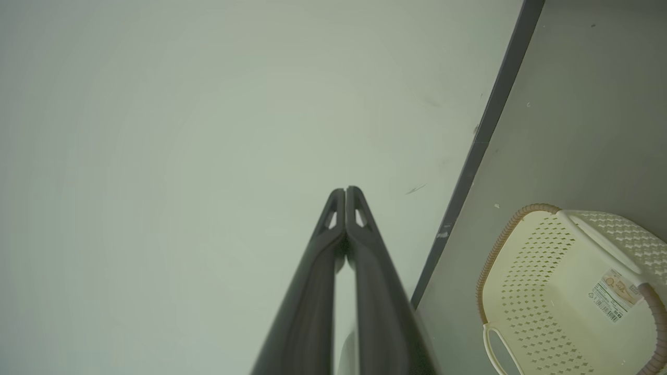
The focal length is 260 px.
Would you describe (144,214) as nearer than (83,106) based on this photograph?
No

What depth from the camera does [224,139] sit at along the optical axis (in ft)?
1.77

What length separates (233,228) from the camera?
2.233ft

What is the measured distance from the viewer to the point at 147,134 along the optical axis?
1.638 feet

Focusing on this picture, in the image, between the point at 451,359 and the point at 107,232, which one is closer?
the point at 107,232

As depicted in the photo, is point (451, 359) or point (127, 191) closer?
point (127, 191)

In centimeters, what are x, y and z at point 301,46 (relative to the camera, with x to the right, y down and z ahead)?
(-5.7, -24.9, 45.2)

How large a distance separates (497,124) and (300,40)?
1.526 ft

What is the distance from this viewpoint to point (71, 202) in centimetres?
54.0

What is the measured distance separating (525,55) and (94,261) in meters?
1.11

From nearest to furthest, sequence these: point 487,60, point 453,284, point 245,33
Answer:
point 245,33 < point 487,60 < point 453,284

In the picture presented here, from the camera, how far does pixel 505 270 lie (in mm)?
468

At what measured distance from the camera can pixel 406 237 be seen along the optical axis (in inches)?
33.92

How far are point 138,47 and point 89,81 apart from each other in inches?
4.39

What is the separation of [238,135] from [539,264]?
2.085 ft

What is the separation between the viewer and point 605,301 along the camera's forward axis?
363 mm

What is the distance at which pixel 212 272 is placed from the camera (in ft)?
2.41

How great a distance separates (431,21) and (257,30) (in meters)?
0.31

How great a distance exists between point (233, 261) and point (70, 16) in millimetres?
618

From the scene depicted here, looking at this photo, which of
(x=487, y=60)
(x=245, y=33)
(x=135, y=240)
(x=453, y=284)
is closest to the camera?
(x=245, y=33)

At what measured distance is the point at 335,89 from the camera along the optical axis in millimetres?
512

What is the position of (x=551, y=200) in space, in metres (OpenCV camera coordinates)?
(0.400, 0.028, 0.458)

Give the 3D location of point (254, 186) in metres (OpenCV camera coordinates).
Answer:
(-0.194, 0.003, 0.630)
